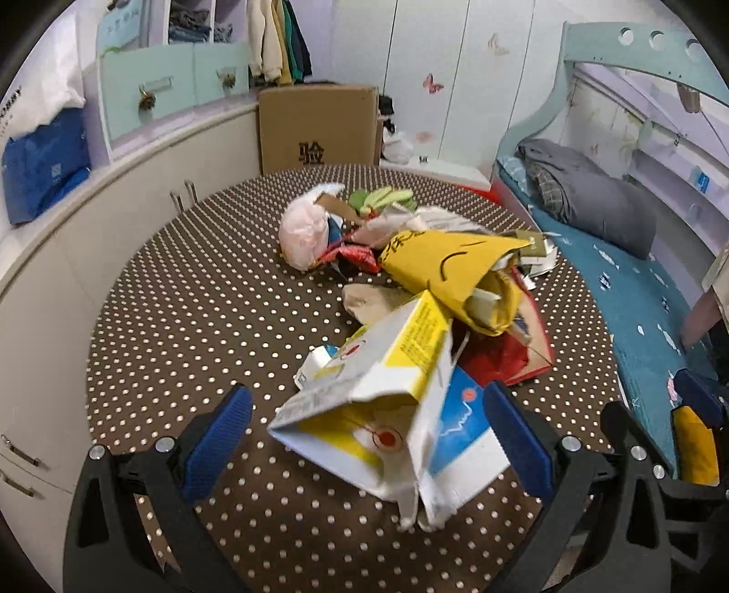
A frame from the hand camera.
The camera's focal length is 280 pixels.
<question>What's the distance to point <308, 292> from the camera position, in centimetres?</question>
<answer>23.4 cm</answer>
<question>If you measured from the camera, would point <432, 488> or point <551, 436> be closer?</question>
<answer>point <551, 436></answer>
<question>depth of point <414, 460>
Measure in centimetres.</question>
<answer>7.7 cm</answer>
<question>What is the depth value of point <280, 500>, in centimetres?</question>
<answer>12.1 cm</answer>
<question>Can you tell how far point <501, 187> is from the camera, in centimetres?</question>
<answer>144.0 cm</answer>
<question>Depth to point <490, 78>, please. Measure in centimetres.</question>
<answer>112.1 cm</answer>
